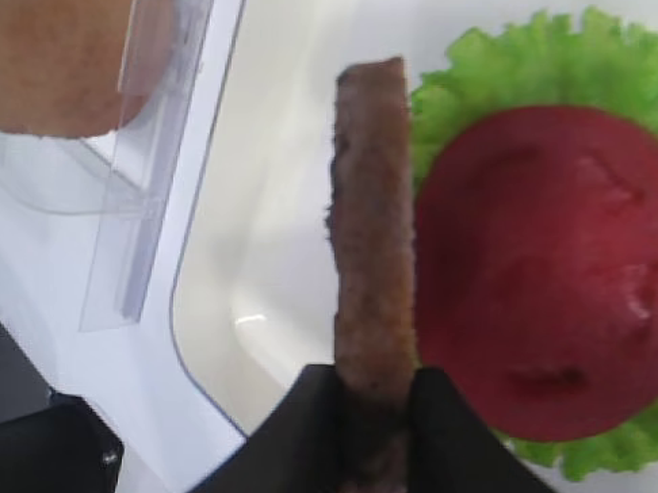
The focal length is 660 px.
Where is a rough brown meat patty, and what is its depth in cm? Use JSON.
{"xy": [371, 169], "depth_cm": 10.9}
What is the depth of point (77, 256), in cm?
36.2
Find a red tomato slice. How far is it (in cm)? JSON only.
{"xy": [561, 228], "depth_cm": 15.5}
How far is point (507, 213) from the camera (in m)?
0.163
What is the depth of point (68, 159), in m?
0.342
